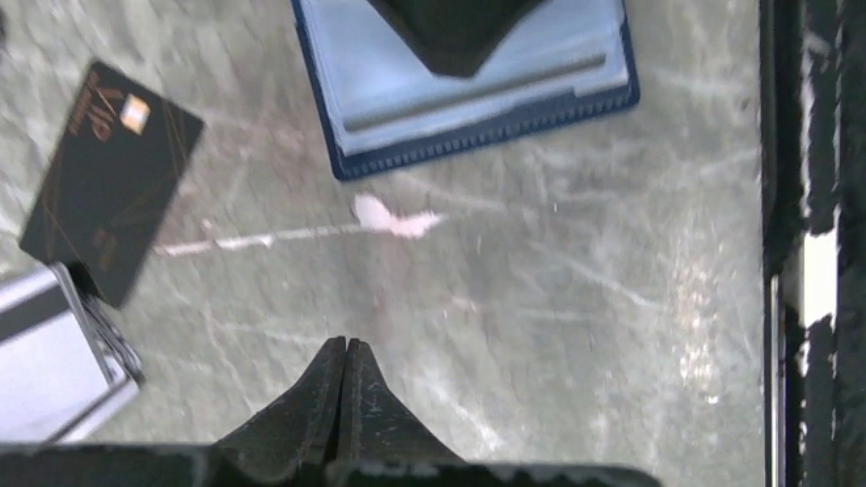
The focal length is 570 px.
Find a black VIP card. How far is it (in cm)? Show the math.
Position in the image: (130, 134)
Opposite edges: (70, 264), (149, 90)
Span in the image = √((149 - 70)² + (264 - 90)²) = 191 px
Real span ≈ 7.8 cm
Distance from the camera = focal length · real span / span in the image = 570 · 7.8 / 191 = 23.3 cm
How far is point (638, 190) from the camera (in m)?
0.187
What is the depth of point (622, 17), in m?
0.179
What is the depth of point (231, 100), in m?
0.209
